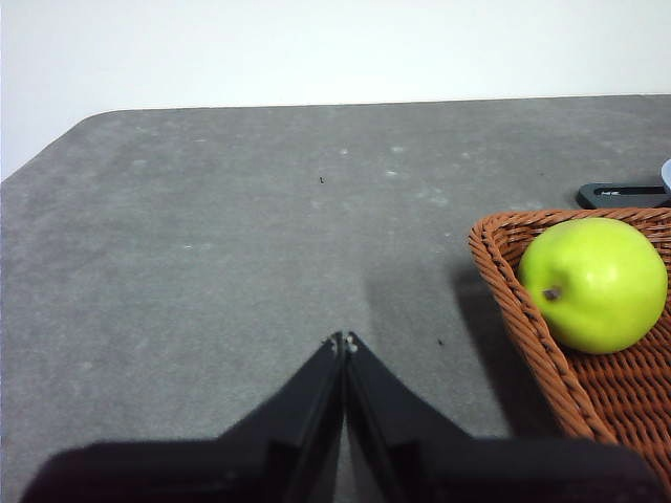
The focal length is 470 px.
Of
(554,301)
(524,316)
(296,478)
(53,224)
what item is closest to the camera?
(296,478)

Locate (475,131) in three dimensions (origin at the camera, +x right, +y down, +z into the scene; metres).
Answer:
(0.173, -0.159, 0.626)

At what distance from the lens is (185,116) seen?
0.694 meters

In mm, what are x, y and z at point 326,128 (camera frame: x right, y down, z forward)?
(-23, -168, 646)

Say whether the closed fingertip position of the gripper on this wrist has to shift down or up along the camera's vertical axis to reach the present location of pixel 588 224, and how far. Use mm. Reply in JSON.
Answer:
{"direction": "up", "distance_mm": 41}

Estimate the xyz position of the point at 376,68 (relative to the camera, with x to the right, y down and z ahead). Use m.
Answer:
(0.051, -0.278, 0.722)

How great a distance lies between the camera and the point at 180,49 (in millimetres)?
686

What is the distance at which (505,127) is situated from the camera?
64.1cm

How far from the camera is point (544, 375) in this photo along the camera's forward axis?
0.193 meters

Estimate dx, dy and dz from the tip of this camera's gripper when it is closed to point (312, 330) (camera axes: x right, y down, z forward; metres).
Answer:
(-0.020, 0.024, 0.176)

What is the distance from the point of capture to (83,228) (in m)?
0.424

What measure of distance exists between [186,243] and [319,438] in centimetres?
33.8

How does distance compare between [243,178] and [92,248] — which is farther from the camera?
[243,178]

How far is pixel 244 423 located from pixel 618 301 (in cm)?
20.8

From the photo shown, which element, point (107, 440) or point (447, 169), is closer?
point (107, 440)

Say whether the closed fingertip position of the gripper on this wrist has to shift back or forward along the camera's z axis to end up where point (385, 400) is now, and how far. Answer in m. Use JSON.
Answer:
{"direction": "back", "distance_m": 0.041}

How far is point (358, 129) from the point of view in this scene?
640 millimetres

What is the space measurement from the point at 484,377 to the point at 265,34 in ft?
1.949

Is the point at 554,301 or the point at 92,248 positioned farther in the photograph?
the point at 92,248

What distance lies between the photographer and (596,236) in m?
0.244

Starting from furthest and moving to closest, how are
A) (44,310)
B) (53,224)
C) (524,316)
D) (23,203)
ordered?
1. (23,203)
2. (53,224)
3. (44,310)
4. (524,316)

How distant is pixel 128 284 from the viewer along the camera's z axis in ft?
1.161

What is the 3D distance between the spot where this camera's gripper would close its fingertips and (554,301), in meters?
0.151

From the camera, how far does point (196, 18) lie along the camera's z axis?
26.25 inches

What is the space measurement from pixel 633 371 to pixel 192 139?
0.541 metres

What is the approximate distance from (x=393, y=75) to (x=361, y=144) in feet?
0.654

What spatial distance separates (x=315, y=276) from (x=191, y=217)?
152 mm
